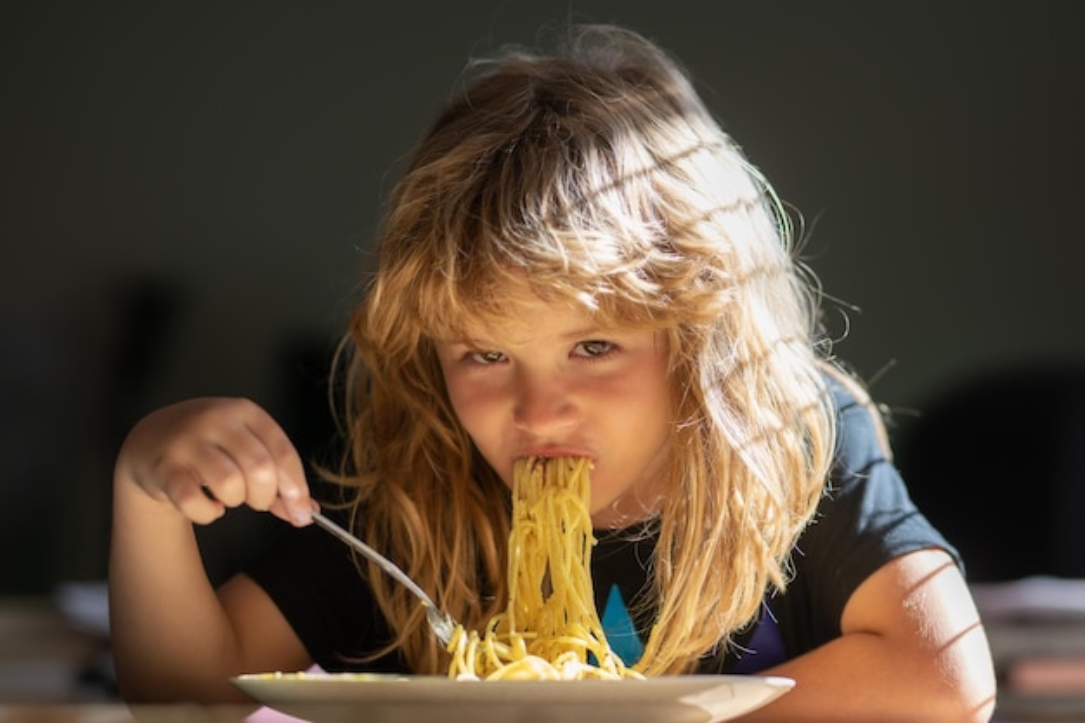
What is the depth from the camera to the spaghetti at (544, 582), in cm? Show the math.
Edges: (544, 458), (544, 680)
Physical size parallel to the image plane ≈ 10.7 cm
Size in pixels = 680 - 458 = 222 px
Focal length ≈ 2970 px
Distance = focal length · physical size / size in pixels = 2970 · 10.7 / 222 = 143.1 cm
